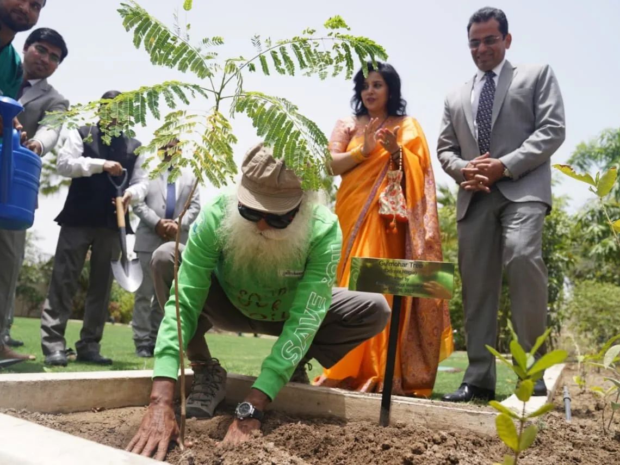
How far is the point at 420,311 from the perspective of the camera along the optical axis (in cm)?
364

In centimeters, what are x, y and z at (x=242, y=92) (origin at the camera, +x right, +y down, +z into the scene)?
(-21, -44, 190)

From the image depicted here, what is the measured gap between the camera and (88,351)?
4.53 m

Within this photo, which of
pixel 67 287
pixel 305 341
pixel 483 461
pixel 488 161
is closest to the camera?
pixel 483 461

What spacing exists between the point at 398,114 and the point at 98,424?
278 centimetres

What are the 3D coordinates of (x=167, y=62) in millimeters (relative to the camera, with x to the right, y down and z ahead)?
(-454, -540, 1911)

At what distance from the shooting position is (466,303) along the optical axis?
360cm

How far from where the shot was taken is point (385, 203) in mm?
3744

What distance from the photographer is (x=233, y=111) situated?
1892mm

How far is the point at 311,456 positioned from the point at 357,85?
277cm

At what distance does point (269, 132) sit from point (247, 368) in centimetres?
372

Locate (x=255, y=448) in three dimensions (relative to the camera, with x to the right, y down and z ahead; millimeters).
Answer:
(-168, 664, 1854)

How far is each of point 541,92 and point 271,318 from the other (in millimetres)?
2055

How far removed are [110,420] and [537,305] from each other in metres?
2.22

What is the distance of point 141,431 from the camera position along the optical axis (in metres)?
1.94

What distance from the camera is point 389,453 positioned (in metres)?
1.95

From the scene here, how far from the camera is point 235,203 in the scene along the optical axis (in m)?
2.58

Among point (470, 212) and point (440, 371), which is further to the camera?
point (440, 371)

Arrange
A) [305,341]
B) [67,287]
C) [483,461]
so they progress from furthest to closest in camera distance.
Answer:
[67,287]
[305,341]
[483,461]

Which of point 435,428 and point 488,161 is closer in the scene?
point 435,428

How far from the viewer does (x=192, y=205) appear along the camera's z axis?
594cm

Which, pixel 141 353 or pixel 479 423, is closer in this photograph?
pixel 479 423

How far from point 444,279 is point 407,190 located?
5.07 ft
